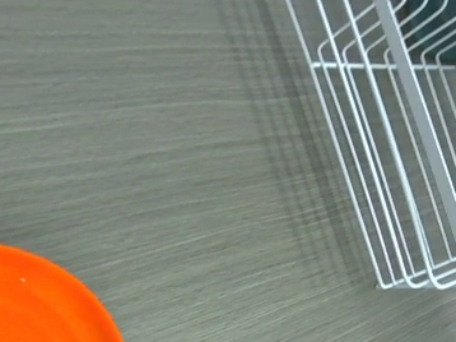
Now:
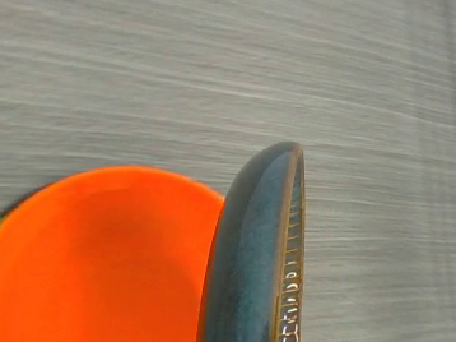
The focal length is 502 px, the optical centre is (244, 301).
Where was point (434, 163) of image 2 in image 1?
[268, 141]
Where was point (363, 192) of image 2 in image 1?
[194, 190]
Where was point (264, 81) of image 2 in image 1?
[62, 106]
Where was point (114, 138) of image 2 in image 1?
out of view
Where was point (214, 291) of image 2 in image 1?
moved
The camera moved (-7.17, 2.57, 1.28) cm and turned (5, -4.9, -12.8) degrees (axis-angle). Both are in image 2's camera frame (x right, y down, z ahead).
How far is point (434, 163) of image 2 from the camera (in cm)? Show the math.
In image 1: (268, 141)
Lens distortion: small
With the camera's turn undone = (268, 141) rotated by (-5, 4.9, 12.8) degrees = (340, 200)
Shift in x = 340 - 434 = -94 px
Pixels from centre = 340 - 244 = 96 px
Depth = (focal length * move right - pixels from centre * move ahead) / shift = (502 * (-7.17) - 96 * 1.28) / (-94) = (-3599.34 - 122.88) / (-94) = -3722.22 / (-94) = 39.6 cm
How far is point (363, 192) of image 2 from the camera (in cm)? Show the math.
In image 1: (194, 190)
Lens distortion: small
With the camera's turn undone = (194, 190) rotated by (-5, 4.9, 12.8) degrees = (258, 232)
Shift in x = 258 - 363 = -105 px
Pixels from centre = 258 - 244 = 14 px
Depth = (focal length * move right - pixels from centre * move ahead) / shift = (502 * (-7.17) - 14 * 1.28) / (-105) = (-3599.34 - 17.92) / (-105) = -3617.26 / (-105) = 34.5 cm
